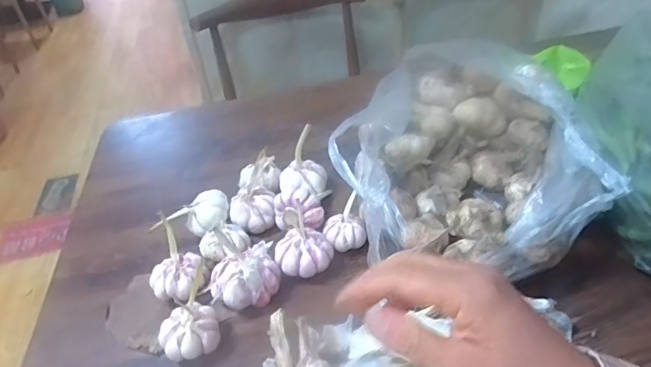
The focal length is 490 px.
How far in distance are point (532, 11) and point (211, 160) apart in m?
1.258

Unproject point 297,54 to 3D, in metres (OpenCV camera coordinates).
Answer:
(-0.081, -0.374, 1.408)

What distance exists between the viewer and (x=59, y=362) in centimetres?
44.2

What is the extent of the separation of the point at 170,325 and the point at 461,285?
0.930 ft

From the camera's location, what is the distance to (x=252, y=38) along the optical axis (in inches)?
53.72

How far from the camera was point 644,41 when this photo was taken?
1.505ft

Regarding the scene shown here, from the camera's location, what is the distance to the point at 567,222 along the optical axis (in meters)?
0.426

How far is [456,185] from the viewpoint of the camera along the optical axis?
55.1cm

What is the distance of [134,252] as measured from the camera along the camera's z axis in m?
0.549

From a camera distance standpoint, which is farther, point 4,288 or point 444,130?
point 4,288

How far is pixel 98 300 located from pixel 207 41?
90.4 cm

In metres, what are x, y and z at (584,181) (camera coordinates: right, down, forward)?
(0.231, -0.002, 0.435)

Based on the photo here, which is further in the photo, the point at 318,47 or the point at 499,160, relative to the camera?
the point at 318,47

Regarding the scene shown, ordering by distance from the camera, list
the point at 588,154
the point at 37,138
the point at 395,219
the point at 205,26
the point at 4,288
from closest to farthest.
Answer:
the point at 588,154
the point at 395,219
the point at 205,26
the point at 4,288
the point at 37,138

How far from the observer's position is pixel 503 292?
248mm

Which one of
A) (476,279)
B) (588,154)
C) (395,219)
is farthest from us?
(395,219)

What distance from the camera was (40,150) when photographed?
236.9 cm

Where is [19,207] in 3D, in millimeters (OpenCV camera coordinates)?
(-1298, 101, 2062)

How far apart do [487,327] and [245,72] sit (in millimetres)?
1268

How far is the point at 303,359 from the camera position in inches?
15.61

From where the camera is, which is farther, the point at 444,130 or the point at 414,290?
the point at 444,130

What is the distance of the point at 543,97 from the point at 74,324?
1.637 feet

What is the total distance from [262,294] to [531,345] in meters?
0.270
